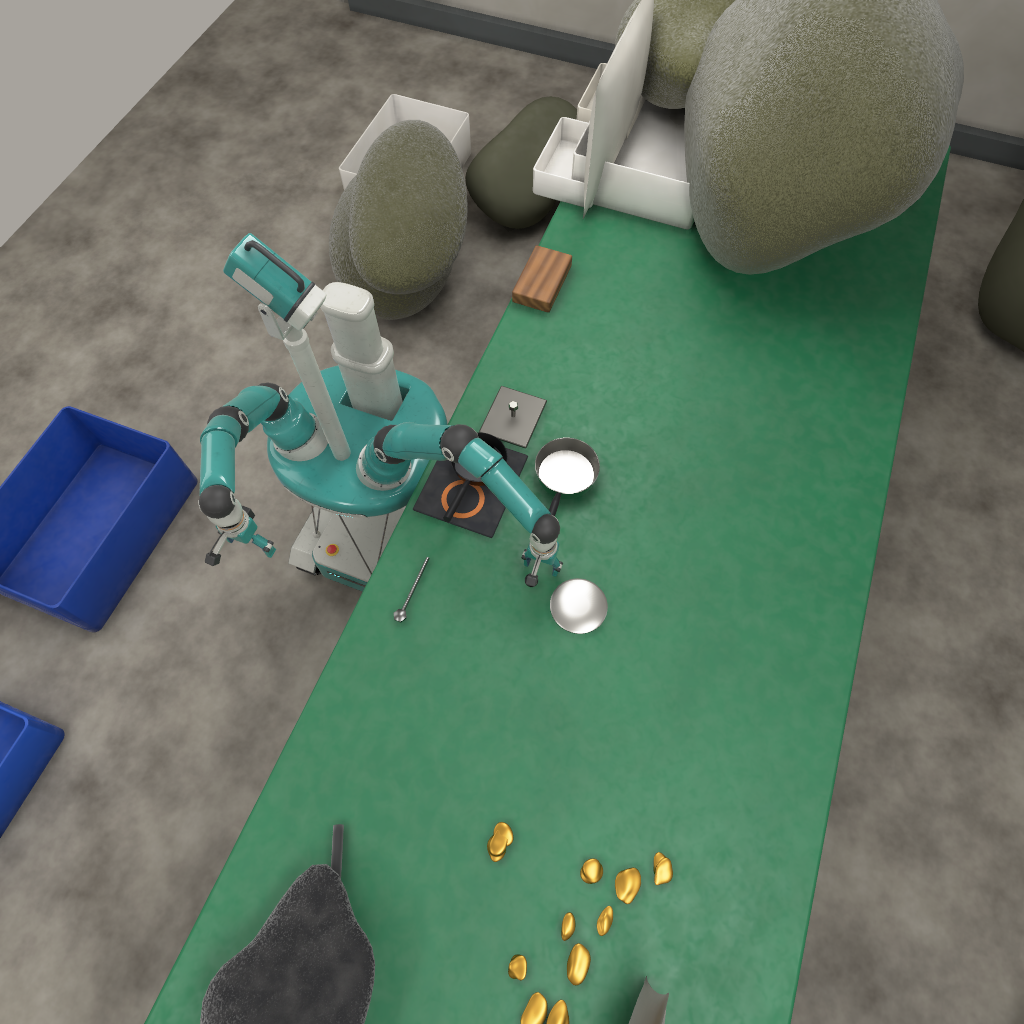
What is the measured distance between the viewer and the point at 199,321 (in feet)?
10.970

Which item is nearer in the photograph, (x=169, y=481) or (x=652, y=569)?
(x=652, y=569)

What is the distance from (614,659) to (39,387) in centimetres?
281.0

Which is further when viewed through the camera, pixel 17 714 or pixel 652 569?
pixel 17 714

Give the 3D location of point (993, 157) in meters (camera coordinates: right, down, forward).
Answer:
(2.472, -1.820, 3.776)

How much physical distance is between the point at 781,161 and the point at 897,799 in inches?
79.87

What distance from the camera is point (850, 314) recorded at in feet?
7.715

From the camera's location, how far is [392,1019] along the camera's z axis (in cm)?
152.1

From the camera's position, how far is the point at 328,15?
4379mm

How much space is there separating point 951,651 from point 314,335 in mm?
2870

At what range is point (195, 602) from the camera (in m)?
2.746

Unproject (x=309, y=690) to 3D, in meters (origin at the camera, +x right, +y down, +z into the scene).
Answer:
(-0.716, 0.631, 2.600)

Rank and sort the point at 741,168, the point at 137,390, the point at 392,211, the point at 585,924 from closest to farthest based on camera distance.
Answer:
the point at 585,924, the point at 741,168, the point at 392,211, the point at 137,390

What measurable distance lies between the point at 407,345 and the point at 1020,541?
8.593 feet

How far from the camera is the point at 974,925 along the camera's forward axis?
2.274 m

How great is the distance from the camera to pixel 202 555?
2.831m

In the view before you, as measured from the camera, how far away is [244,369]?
322.3 centimetres

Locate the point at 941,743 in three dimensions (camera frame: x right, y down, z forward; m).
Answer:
(1.469, 0.792, 2.516)

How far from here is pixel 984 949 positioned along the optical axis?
224.6 centimetres

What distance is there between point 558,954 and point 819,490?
4.458 ft

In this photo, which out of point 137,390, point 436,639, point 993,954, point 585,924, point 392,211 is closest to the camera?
point 585,924

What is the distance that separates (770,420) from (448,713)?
1252 millimetres

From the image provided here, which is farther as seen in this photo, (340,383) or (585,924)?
(340,383)
